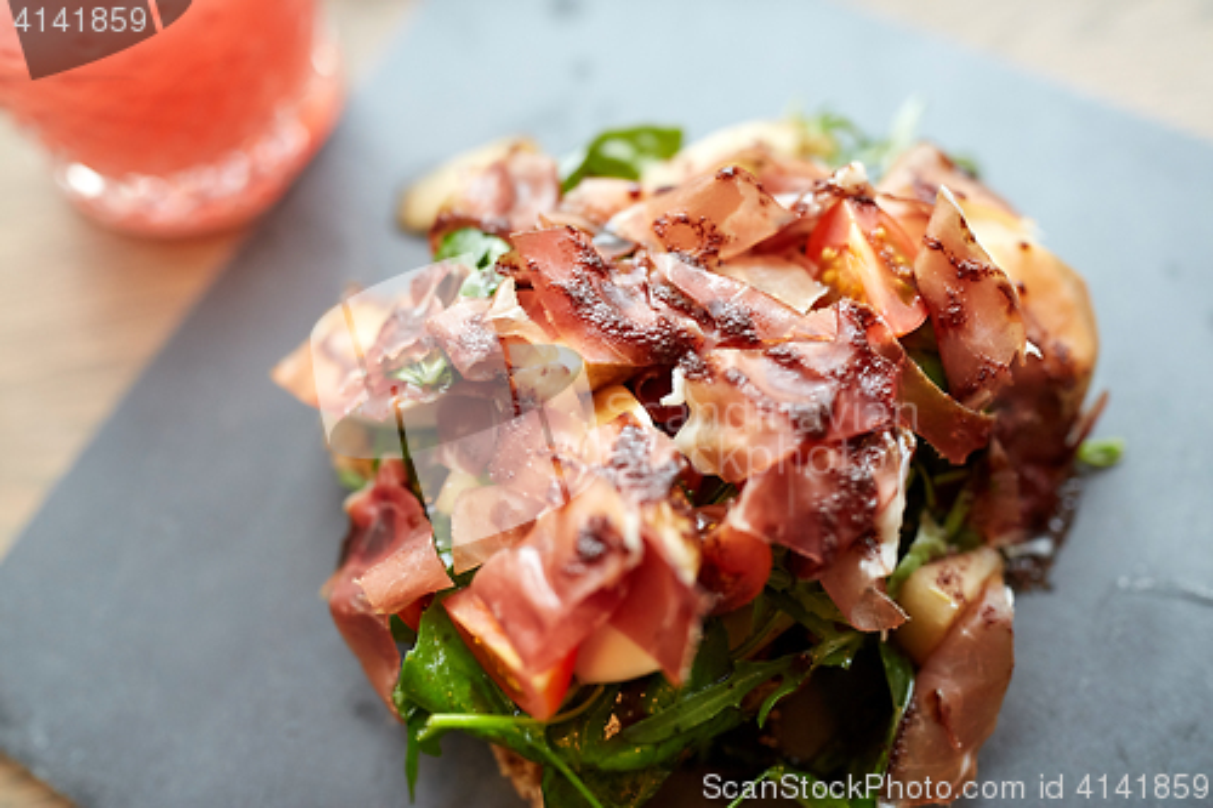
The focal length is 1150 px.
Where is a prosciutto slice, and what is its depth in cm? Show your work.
Pixel: (382, 552)
Edges: (377, 692), (394, 462)
Span in the image = sqrt((394 - 377)^2 + (692 - 462)^2) = 231 px
Actual span: about 5.2 cm
Distance = focal length * actual span / span in the image = 1150 * 5.2 / 231 = 25.9 cm
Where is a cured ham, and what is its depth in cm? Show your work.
Pixel: (969, 306)
Edges: (940, 190), (993, 399)
Span in the image = sqrt((993 - 940)^2 + (399 - 190)^2) = 216 px
Actual span: about 4.4 cm
Distance = focal length * actual span / span in the image = 1150 * 4.4 / 216 = 23.4 cm
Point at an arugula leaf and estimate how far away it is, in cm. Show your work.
Pixel: (464, 702)
Edges: (406, 656), (602, 806)
Span in the image = sqrt((602 - 406)^2 + (806 - 656)^2) = 247 px
Actual span: about 5.1 cm
Distance = focal length * actual span / span in the image = 1150 * 5.1 / 247 = 23.7 cm
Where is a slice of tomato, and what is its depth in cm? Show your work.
Pixel: (508, 661)
Edges: (447, 598), (559, 709)
Span in the image = sqrt((559 - 447)^2 + (709 - 598)^2) = 158 px
Actual span: about 3.0 cm
Distance = focal length * actual span / span in the image = 1150 * 3.0 / 158 = 21.8 cm
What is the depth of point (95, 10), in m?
0.280
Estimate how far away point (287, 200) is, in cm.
34.5
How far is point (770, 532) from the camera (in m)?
0.210
